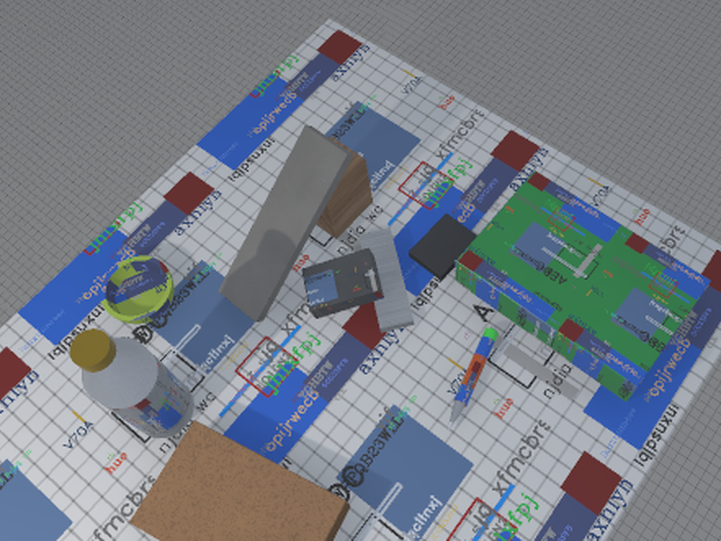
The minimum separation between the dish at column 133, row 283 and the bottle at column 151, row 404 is 59 mm.
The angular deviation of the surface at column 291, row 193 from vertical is 54°.
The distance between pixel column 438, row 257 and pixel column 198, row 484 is 307 mm.
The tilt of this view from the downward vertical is 26°.
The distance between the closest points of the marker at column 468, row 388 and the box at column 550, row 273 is 20 mm.
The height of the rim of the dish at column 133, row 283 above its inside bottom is 17 mm.
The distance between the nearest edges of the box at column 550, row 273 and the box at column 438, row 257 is 9 mm.
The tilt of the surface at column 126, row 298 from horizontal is 0°.
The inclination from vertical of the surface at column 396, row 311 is 90°.
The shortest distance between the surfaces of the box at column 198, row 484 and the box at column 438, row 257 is 231 mm.
